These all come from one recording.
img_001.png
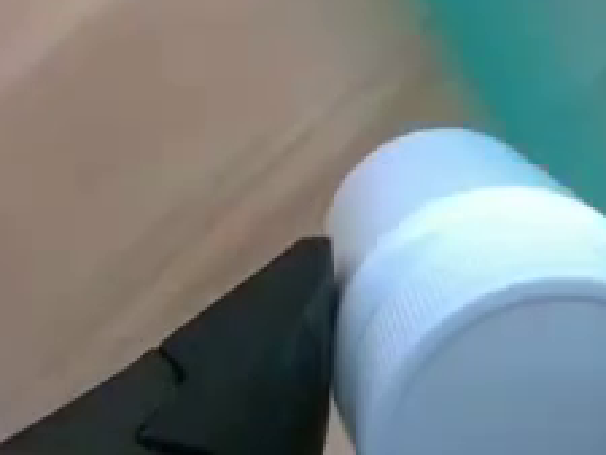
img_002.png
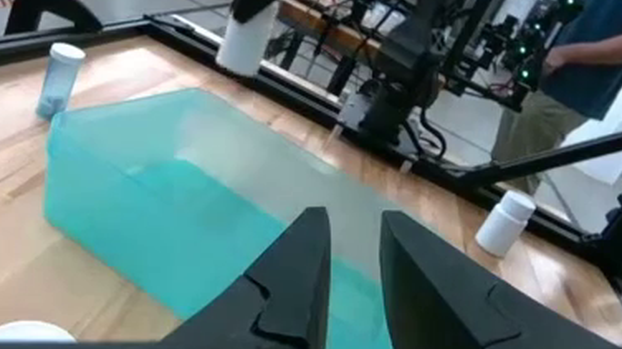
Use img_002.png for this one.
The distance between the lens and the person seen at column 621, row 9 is 156.2 cm.
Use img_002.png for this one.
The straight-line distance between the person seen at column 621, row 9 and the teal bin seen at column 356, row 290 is 154.8 cm.
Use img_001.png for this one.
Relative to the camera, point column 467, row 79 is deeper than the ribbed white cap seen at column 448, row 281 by 14.5 cm.
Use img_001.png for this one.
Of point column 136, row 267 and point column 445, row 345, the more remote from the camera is point column 136, row 267.
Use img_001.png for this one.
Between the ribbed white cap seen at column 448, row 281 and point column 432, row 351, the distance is 0.7 cm.
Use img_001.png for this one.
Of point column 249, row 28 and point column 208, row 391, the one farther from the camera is point column 249, row 28.
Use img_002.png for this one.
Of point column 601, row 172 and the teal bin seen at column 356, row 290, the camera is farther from point column 601, row 172.
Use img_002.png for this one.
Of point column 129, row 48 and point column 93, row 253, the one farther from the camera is point column 129, row 48.
